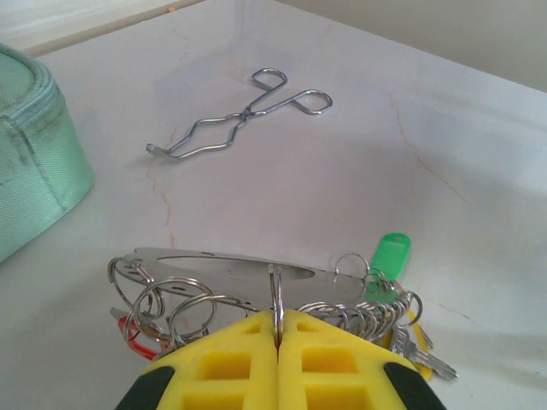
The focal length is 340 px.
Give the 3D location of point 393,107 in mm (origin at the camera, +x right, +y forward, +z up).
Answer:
(147, 410, 119)

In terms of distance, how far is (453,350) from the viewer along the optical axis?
0.700ft

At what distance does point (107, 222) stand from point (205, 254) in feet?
0.263

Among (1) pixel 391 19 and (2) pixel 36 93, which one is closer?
(2) pixel 36 93

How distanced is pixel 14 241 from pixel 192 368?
8.33 inches

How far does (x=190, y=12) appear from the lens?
537 mm

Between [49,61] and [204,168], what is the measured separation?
25.9cm

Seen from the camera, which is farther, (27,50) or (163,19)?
(163,19)

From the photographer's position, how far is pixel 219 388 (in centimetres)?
6.0

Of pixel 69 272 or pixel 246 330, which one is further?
pixel 69 272

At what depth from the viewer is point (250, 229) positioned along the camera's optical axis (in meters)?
0.260

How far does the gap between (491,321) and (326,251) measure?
4.79 inches

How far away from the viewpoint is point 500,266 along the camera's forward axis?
0.263 meters

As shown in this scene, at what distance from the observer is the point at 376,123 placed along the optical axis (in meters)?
0.381

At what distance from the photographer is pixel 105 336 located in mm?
195

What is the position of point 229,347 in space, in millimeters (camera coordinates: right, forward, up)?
(-10, 72, -31)

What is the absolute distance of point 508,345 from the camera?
0.220 metres
